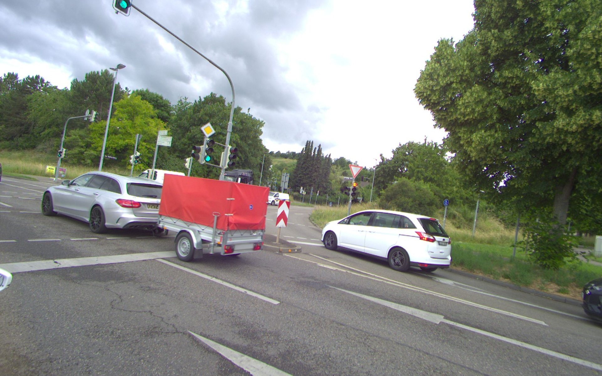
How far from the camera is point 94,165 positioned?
4840 centimetres

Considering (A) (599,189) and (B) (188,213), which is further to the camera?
(A) (599,189)

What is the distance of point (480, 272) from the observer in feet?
33.8

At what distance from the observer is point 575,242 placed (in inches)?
366

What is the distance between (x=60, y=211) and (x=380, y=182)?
41.0 metres

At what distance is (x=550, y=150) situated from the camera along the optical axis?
946 centimetres

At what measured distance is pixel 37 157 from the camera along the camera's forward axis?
4732cm

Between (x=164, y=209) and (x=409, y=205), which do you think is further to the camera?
(x=409, y=205)

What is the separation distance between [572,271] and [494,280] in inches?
122

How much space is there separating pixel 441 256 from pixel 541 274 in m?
4.16

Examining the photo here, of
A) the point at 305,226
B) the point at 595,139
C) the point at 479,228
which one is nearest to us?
the point at 595,139

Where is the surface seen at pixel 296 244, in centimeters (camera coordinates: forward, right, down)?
(1047, -21, 157)

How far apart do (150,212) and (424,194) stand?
23.7m

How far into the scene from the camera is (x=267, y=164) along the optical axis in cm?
7112

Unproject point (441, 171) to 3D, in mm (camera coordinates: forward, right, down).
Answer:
(33223, 14929, -2598)

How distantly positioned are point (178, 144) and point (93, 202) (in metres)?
51.0

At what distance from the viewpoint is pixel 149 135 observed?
47.5m

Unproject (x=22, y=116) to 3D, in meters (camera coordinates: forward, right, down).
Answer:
(55.16, -49.99, -13.69)

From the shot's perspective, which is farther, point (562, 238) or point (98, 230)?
point (562, 238)

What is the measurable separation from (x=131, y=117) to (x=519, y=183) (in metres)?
52.8

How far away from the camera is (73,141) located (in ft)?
143

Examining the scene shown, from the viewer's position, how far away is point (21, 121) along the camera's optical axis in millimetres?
53058

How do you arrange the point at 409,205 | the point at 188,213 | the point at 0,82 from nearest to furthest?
the point at 188,213 < the point at 409,205 < the point at 0,82
